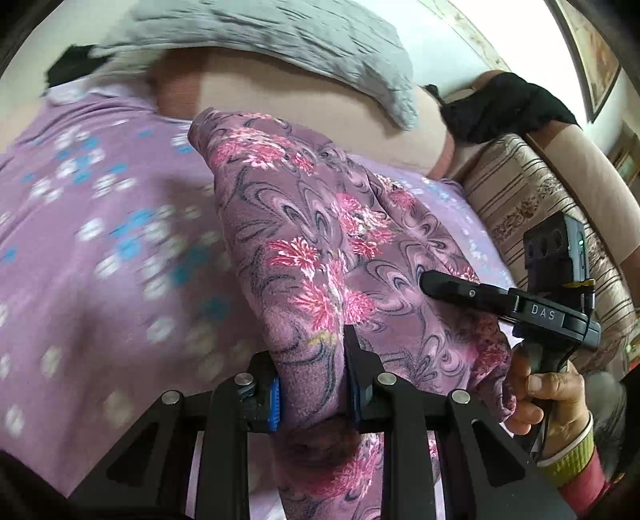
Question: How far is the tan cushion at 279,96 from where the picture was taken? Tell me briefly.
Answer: Its depth is about 34.7 cm.

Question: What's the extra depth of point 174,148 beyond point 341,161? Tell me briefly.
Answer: That's about 7.8 cm.

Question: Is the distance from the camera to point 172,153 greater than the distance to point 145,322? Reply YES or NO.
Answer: YES

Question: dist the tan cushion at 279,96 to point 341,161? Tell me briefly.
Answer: About 27.2 cm, straight-line.

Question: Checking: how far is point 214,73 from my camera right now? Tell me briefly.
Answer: It's 28.2 cm away.

